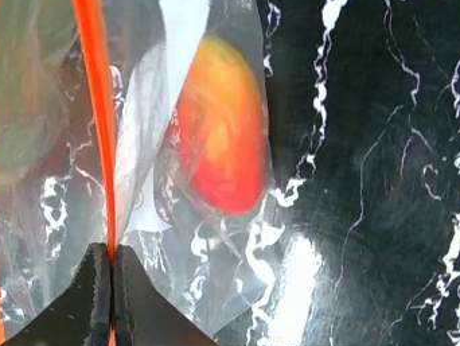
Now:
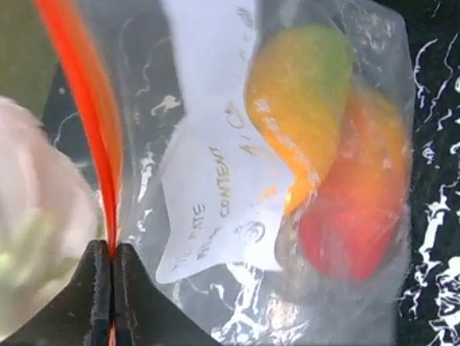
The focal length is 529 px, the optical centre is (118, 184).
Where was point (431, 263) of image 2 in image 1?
[454, 273]
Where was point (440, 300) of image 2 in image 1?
out of view
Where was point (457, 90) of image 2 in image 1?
out of view
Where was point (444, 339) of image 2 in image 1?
out of view
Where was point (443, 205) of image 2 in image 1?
out of view
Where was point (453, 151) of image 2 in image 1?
out of view
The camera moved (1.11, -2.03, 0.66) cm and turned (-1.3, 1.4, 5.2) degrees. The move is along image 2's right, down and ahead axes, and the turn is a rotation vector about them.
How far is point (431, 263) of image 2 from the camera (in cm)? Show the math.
Same point in image 1: (454, 273)
Lens distortion: small
Without the rotation = (454, 273) rotated by (1.3, -1.4, -5.2) degrees = (441, 230)
Shift in y = 230 − 263 = -33 px
Pixels from centre = 230 − 184 = 46 px
Depth = (focal length × move down − pixels from centre × move ahead) / shift = (529 × (-2.03) − 46 × 0.66) / (-33) = (-1073.87 − 30.36) / (-33) = -1104.23 / (-33) = 33.5 cm
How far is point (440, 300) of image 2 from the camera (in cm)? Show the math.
Same point in image 1: out of view, so can't triangulate
Depth ≈ 33.6 cm
